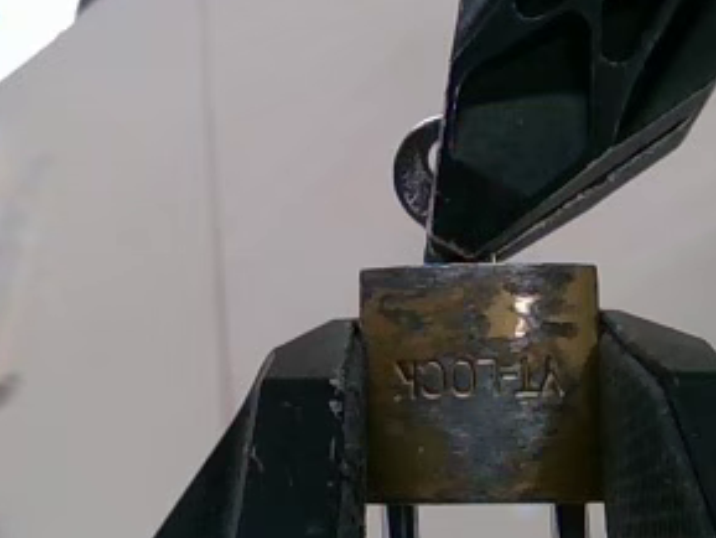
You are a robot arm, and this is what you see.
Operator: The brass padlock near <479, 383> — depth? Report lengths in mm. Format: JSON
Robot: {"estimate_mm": 96}
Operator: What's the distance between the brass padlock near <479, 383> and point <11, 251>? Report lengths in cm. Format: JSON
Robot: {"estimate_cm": 46.3}
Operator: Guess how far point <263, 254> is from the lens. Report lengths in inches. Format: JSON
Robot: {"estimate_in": 15.1}
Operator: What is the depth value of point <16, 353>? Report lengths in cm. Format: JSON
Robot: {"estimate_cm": 45.2}
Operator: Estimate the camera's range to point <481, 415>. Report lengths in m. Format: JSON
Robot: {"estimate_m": 0.095}
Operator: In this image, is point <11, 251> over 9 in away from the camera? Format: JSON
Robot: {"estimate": true}
